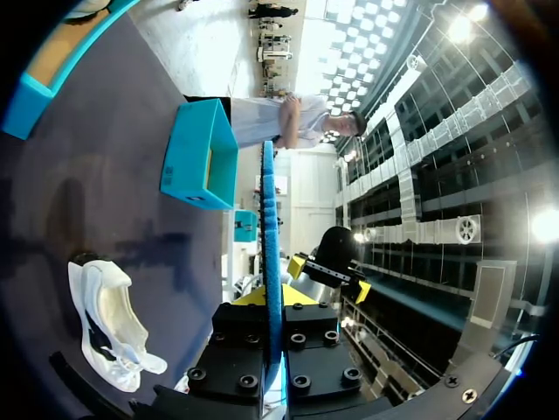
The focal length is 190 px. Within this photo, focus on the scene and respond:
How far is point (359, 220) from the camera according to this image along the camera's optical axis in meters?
6.799

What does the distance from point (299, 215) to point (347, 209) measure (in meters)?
2.064

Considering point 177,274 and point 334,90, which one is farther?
point 334,90

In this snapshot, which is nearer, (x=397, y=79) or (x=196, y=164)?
(x=196, y=164)

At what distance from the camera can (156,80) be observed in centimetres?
30.8

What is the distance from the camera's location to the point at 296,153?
766.0 centimetres

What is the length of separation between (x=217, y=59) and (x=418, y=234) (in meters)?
5.796

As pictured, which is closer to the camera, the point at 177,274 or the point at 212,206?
the point at 177,274

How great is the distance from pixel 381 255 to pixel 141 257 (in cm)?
662.2

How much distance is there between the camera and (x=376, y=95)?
4.786 m

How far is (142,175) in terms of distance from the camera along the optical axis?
1.149 ft

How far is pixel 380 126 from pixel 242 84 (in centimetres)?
452.9

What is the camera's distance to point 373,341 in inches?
176.83

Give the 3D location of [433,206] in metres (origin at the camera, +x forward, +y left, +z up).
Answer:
(3.426, -3.919, 0.185)

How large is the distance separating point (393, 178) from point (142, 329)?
595.1 centimetres

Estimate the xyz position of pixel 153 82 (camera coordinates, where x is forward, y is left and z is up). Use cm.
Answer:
(29.7, 31.6, 33.4)

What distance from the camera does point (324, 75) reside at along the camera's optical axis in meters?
4.917

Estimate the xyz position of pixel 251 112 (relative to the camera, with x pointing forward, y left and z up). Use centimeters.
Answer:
(104.5, 16.5, 64.9)

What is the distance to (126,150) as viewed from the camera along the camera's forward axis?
0.277 meters

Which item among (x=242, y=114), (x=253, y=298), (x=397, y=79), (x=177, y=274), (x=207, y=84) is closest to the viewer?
(x=253, y=298)

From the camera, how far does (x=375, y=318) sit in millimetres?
4898

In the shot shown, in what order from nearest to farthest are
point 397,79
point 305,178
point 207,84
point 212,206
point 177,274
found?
point 177,274 < point 212,206 < point 207,84 < point 397,79 < point 305,178

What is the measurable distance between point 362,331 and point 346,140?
25.400ft
